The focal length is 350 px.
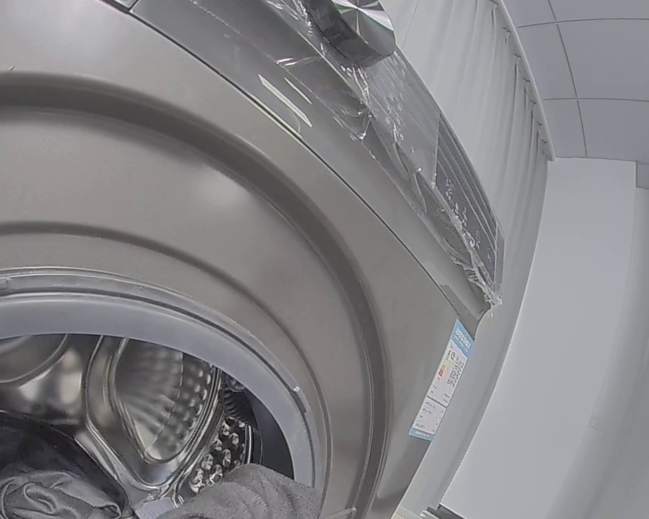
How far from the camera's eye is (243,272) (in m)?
0.165

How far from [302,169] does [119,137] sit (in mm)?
85

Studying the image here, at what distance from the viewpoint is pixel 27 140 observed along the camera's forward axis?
96 mm

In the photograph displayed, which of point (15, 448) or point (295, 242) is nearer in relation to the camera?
point (295, 242)

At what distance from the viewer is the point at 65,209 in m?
0.107

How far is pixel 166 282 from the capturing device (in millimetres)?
134

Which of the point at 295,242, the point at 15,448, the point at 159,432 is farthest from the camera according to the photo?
the point at 159,432

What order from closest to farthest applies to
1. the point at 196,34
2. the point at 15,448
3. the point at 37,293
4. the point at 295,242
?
the point at 37,293 < the point at 196,34 < the point at 295,242 < the point at 15,448

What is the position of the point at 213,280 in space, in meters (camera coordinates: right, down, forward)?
(-0.051, 0.009, 0.154)

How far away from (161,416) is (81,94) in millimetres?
443

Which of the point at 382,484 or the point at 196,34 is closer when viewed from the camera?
the point at 196,34

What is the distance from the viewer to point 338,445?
0.228 m

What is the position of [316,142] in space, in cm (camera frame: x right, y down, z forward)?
(-0.3, -5.9, 17.7)

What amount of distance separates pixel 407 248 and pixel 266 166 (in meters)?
0.121

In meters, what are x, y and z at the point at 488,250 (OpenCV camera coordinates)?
(0.164, -0.014, 0.345)

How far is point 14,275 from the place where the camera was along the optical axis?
3.51 inches

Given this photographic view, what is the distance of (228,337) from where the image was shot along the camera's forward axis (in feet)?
0.500

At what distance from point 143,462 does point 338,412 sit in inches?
14.16

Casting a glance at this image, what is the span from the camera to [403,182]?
0.227 metres

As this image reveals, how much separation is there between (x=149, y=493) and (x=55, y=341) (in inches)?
10.99

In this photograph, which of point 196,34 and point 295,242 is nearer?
point 196,34

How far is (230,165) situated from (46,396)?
368 mm

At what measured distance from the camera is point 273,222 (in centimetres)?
17.2
